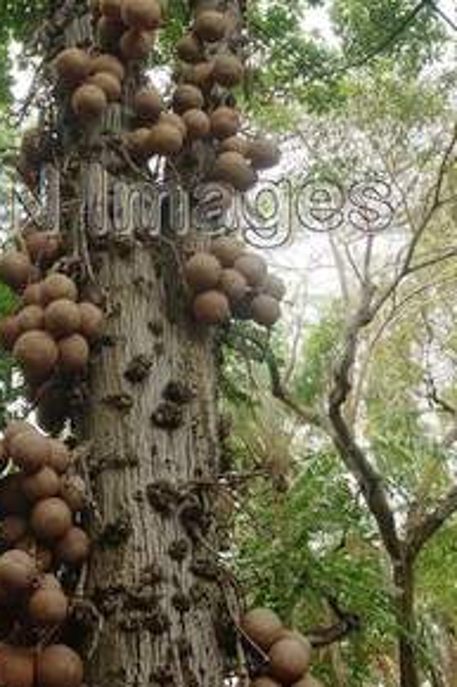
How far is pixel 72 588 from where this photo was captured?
1.85m

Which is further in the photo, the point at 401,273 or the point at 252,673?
the point at 401,273

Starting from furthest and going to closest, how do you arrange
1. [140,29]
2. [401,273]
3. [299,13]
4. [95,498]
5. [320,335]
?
1. [320,335]
2. [401,273]
3. [299,13]
4. [140,29]
5. [95,498]

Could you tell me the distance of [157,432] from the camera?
6.60 feet

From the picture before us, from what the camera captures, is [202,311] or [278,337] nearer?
[202,311]

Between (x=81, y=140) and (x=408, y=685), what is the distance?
7.18m

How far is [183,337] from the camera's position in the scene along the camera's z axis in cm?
222

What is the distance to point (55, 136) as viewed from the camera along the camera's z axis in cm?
249

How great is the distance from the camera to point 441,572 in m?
11.0

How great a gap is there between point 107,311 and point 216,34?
0.98 metres

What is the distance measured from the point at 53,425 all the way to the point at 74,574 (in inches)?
15.3

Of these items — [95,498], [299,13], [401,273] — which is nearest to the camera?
[95,498]

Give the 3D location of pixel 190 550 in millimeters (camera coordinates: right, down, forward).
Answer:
(-74, 382, 1917)

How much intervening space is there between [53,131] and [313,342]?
9.95m

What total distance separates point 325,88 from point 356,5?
70 centimetres

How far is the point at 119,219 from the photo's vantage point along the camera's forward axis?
7.37 ft

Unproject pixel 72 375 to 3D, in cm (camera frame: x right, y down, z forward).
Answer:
(-33, 7, 209)

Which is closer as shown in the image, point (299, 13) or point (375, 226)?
point (299, 13)

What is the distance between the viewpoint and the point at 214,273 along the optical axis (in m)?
2.21

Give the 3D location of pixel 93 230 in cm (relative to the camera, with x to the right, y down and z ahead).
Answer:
(-31, -26, 222)

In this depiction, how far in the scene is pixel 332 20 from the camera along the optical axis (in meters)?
8.52

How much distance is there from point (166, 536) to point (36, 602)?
0.28m

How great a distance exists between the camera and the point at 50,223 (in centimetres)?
233
